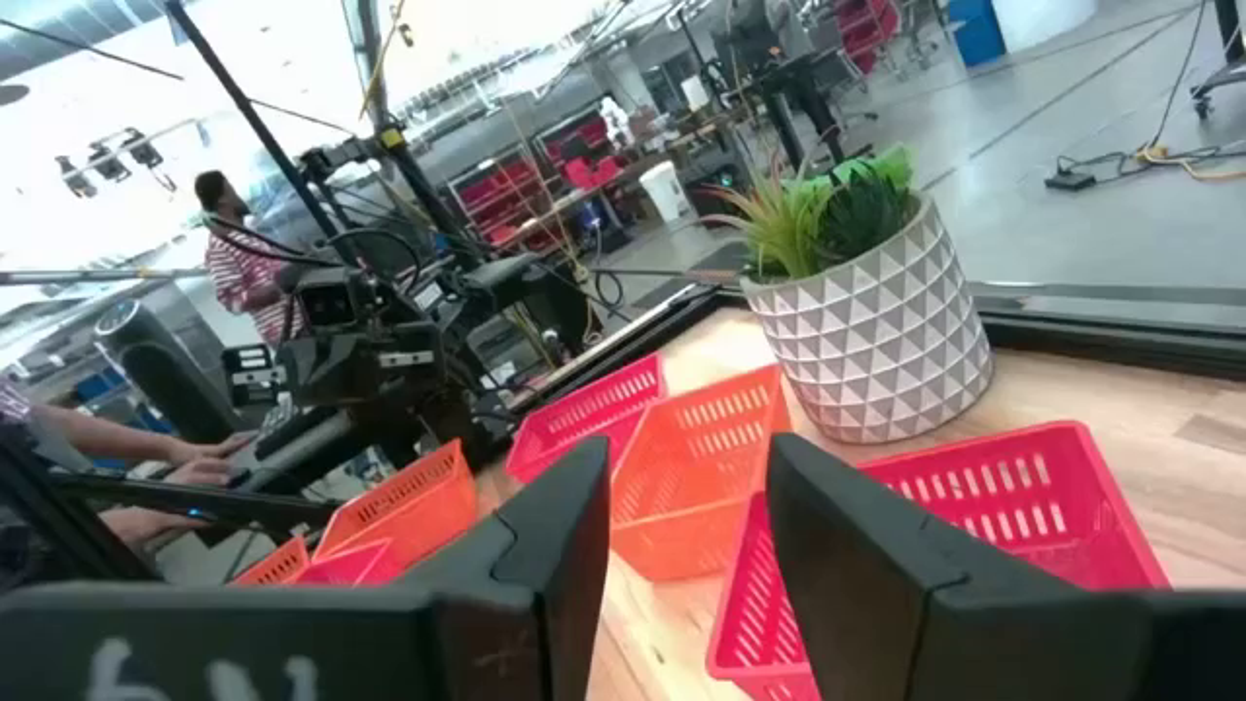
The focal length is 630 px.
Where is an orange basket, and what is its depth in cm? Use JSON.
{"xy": [690, 476], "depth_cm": 48.1}
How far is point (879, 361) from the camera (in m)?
0.386
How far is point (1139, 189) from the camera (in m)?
2.169
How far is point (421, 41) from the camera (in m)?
3.397
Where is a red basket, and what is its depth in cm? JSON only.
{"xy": [548, 427], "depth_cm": 63.9}
